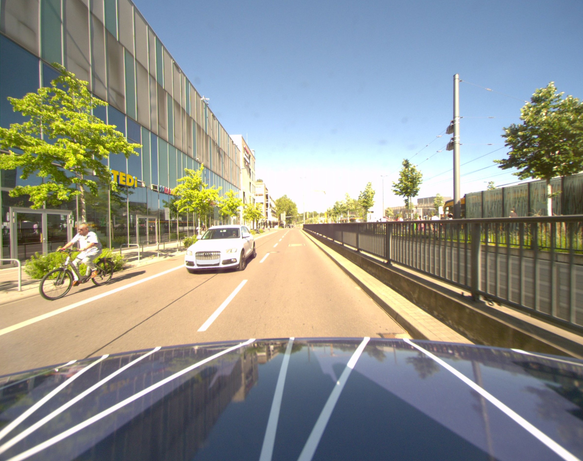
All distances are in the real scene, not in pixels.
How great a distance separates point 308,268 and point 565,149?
32.3 feet

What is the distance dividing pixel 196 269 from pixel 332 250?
691cm

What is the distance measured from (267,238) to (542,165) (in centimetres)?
2263

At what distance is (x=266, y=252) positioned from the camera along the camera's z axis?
13.8 meters

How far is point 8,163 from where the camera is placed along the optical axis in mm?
6845

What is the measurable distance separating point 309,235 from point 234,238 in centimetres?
1845

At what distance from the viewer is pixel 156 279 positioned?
7.62m

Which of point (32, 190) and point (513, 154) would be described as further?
point (513, 154)

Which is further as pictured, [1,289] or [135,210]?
[135,210]

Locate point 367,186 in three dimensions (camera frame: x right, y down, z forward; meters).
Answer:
(9.65, -5.61, 28.13)

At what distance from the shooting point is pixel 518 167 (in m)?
8.72

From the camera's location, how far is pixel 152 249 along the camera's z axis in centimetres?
1611

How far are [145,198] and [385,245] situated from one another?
17792 millimetres

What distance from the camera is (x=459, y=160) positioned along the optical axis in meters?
12.7

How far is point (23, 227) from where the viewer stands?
4213cm

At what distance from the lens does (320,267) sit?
838 centimetres

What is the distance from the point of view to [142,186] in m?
16.4

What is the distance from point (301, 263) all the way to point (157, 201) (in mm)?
14911

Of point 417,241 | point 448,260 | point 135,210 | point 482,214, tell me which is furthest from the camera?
point 135,210

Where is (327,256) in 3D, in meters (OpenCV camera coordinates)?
(1.68, 1.19, 10.35)

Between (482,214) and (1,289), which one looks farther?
(482,214)

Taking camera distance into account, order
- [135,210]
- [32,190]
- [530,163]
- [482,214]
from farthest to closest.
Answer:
[135,210] → [482,214] → [530,163] → [32,190]

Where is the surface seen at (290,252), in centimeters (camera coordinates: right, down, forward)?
(-6, 131, 1301)
